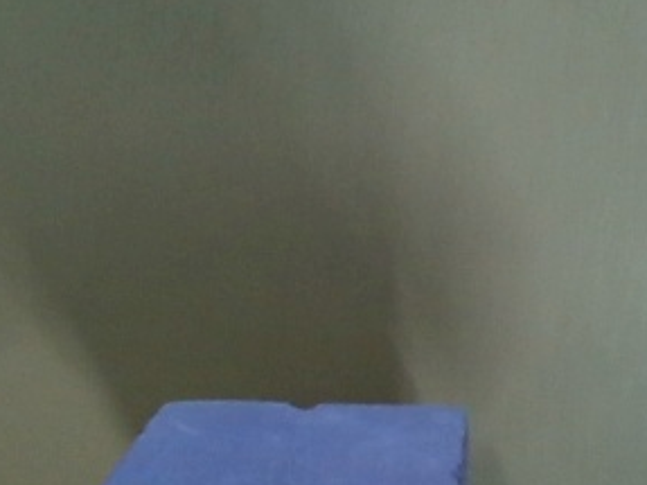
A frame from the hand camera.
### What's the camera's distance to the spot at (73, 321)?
21.6cm.

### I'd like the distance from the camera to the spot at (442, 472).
14.0cm.

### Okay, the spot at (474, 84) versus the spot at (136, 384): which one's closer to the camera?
The spot at (474, 84).

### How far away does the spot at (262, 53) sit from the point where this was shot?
19.3cm.

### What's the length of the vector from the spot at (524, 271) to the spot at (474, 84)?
4.1cm.

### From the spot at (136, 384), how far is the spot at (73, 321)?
2.2cm.

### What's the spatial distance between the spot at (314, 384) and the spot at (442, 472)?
7.0cm.

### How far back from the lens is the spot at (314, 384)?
20.7cm.

